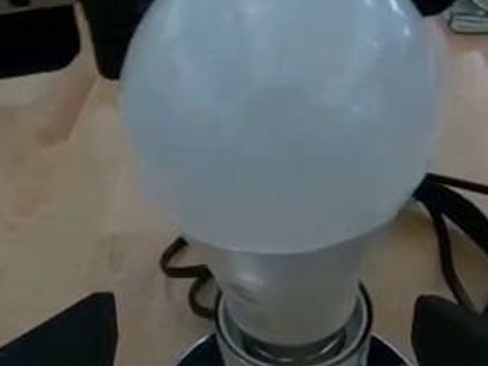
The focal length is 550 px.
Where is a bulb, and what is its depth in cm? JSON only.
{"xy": [282, 72], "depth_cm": 7.6}
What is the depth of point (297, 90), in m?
0.076
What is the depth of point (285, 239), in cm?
8.4
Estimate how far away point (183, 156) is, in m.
0.083
